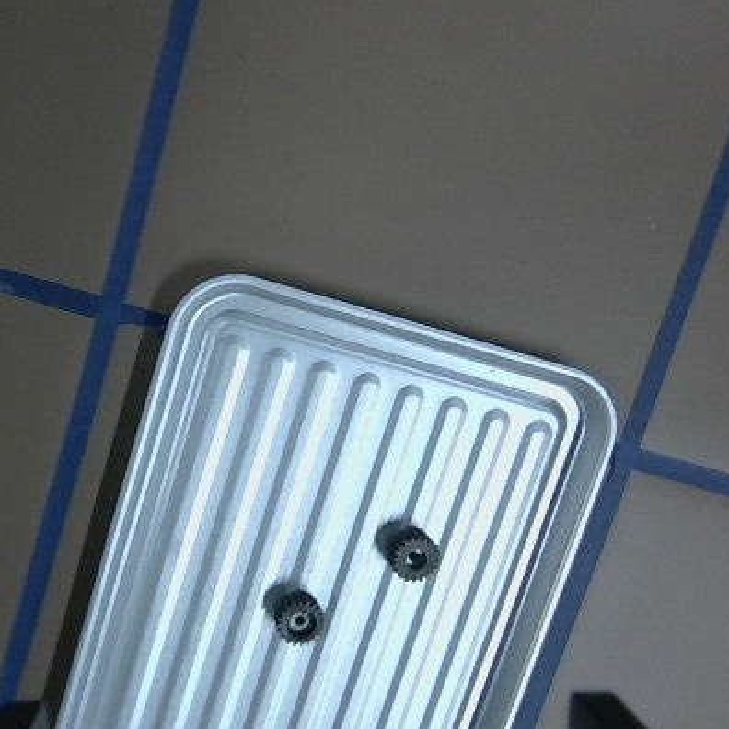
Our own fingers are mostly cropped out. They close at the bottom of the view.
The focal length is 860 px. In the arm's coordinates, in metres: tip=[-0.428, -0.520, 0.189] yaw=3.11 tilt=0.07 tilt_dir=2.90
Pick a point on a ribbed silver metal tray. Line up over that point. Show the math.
Ribbed silver metal tray: at (236, 428)
Spot straight below the gripper: (232, 480)
Offset right in the picture ≈ 0.002 m
Offset up in the picture ≈ 0.023 m
Picture right, in the arm's axes = (cos(yaw), sin(yaw)) = (cos(3.11), sin(3.11)) = (-1.000, 0.032)
Picture up, in the arm's axes = (-sin(yaw), cos(yaw)) = (-0.032, -1.000)
Move = offset right * picture right + offset up * picture up = 0.002 * (-1.000, 0.032) + 0.023 * (-0.032, -1.000) = (-0.003, -0.023) m
New position = tip + move = (-0.428, -0.520) + (-0.003, -0.023) = (-0.431, -0.543) m
Length of the move = sqrt((-0.003)^2 + (-0.023)^2) = 0.023 m
Lined up before the move (within 0.02 m)? 0.023 >= 0.02, so no
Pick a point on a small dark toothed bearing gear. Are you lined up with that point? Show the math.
Small dark toothed bearing gear: at (297, 617)
Spot straight below the gripper: (232, 480)
Offset right in the picture ≈ 0.028 m
Offset up in the picture ≈ -0.063 m
Picture right, in the arm's axes = (cos(yaw), sin(yaw)) = (cos(3.11), sin(3.11)) = (-1.000, 0.032)
Picture up, in the arm's axes = (-sin(yaw), cos(yaw)) = (-0.032, -1.000)
Move = offset right * picture right + offset up * picture up = 0.028 * (-1.000, 0.032) + (-0.063) * (-0.032, -1.000) = (-0.026, 0.064) m
New position = tip + move = (-0.428, -0.520) + (-0.026, 0.064) = (-0.454, -0.456) m
Length of the move = sqrt((-0.026)^2 + 0.064^2) = 0.069 m
Lined up (within 0.02 m)? 0.069 >= 0.02, so no
